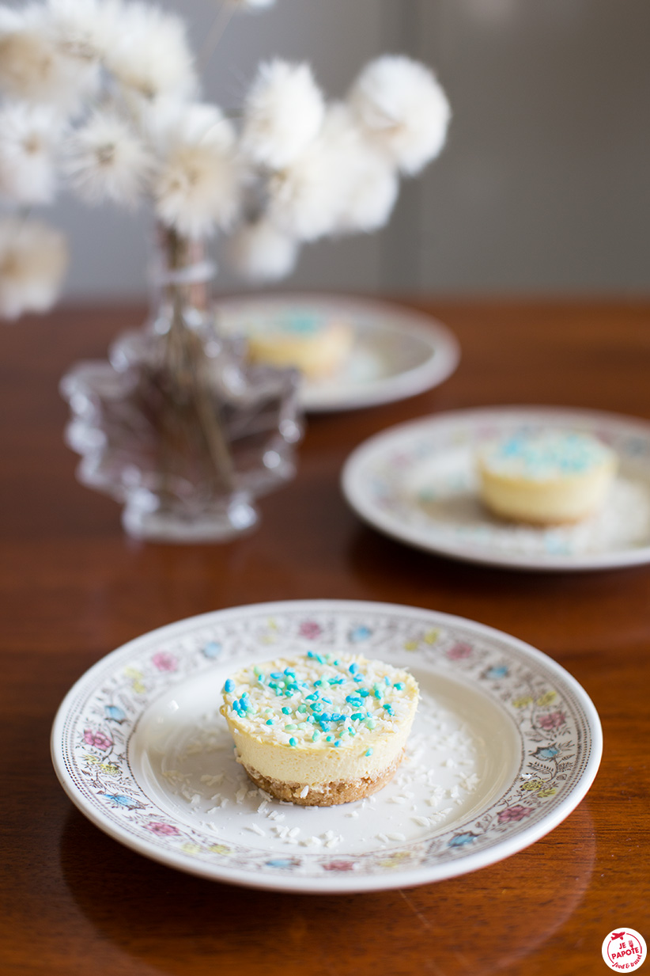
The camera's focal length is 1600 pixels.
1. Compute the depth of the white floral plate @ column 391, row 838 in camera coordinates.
50.0cm
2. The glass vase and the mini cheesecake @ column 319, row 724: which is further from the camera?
the glass vase
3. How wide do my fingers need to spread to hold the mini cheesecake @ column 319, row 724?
5.9cm
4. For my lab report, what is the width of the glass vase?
10.4cm
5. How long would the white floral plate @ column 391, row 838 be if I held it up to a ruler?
18.2cm
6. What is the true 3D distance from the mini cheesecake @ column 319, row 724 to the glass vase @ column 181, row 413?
23.7cm
